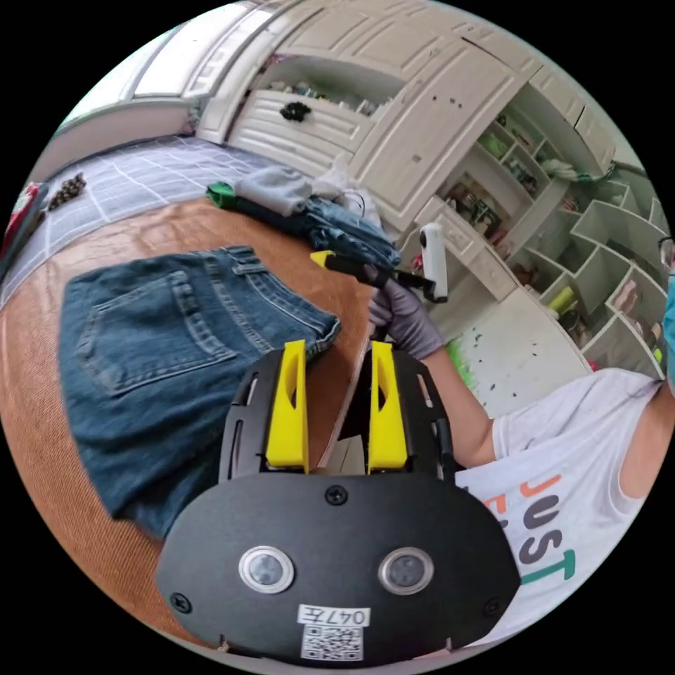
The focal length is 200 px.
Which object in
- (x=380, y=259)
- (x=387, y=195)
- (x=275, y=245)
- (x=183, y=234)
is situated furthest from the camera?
(x=387, y=195)

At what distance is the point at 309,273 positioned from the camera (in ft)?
2.047

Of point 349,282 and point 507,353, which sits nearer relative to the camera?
point 349,282

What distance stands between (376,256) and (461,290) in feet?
5.519

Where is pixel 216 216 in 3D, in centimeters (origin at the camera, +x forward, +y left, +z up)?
(57.7, 46.9, 48.1)

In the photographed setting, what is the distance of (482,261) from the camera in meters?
1.392

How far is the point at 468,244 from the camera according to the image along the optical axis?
1.333 meters

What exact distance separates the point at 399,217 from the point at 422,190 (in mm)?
314

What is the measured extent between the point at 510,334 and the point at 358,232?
56.67 inches

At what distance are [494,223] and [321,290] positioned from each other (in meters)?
2.459

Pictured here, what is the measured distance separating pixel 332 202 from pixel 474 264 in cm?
131.3

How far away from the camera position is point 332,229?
0.773 metres

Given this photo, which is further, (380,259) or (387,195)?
(387,195)

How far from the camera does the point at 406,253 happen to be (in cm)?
159.4

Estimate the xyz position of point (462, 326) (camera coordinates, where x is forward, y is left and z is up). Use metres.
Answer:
(1.861, -1.297, 0.177)

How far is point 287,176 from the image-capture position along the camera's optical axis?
748 mm

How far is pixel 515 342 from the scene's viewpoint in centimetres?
118.4

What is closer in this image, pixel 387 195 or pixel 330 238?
pixel 330 238

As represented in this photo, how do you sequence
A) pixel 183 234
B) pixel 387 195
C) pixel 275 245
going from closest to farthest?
pixel 183 234, pixel 275 245, pixel 387 195

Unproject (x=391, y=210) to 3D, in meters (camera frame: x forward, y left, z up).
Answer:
(1.419, -0.435, 1.114)

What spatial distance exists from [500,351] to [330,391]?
61.88 inches

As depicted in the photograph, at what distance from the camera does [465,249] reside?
1.366m

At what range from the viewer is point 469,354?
159.1 centimetres
